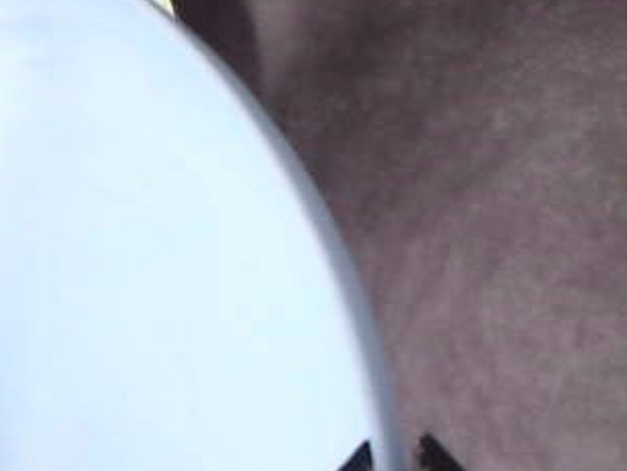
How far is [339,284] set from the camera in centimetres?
13.1

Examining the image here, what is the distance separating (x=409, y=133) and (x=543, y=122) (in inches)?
1.72

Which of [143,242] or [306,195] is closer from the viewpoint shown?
[306,195]

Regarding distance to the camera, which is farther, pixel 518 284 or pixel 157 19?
pixel 518 284

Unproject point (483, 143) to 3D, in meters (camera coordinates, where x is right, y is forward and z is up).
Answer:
(0.051, 0.278, 0.028)

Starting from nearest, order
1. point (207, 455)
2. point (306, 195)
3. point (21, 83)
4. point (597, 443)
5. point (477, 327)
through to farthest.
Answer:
point (306, 195) < point (207, 455) < point (21, 83) < point (597, 443) < point (477, 327)

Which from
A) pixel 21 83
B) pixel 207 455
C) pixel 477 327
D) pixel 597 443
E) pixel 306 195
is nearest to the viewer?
pixel 306 195

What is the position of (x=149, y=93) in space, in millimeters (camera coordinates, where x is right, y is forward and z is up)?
(-28, 163, 24)

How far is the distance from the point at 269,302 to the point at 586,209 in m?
0.139

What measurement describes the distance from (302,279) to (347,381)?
17mm

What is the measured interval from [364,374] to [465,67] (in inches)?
7.08

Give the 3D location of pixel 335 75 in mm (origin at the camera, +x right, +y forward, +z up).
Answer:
(7, 310, 53)

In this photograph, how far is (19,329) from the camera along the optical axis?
0.640 feet

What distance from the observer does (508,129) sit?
274 millimetres

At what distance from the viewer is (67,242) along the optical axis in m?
0.184

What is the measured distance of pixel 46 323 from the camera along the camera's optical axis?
0.622 feet

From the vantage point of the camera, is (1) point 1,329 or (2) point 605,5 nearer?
(1) point 1,329

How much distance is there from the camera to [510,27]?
27.9 cm

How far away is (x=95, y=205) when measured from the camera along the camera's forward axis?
0.583 ft

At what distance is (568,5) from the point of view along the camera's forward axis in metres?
0.270

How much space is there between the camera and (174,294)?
16.5 centimetres

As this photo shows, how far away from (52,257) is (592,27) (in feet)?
0.542

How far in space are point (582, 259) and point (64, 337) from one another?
14.3 cm
